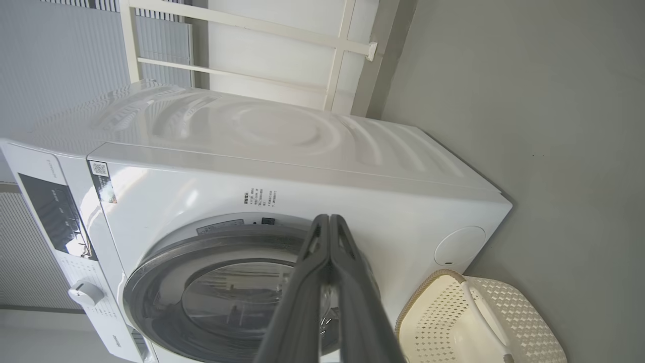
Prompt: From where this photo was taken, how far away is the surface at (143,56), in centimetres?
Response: 88.6 centimetres.

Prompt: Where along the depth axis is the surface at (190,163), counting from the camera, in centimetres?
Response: 33.5 centimetres.

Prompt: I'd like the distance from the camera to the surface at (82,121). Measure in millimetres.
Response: 362 millimetres.

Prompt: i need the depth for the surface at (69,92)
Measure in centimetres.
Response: 89.1 centimetres.

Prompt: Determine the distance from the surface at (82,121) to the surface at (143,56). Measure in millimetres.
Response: 703 millimetres.

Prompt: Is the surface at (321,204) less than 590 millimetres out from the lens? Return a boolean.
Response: True

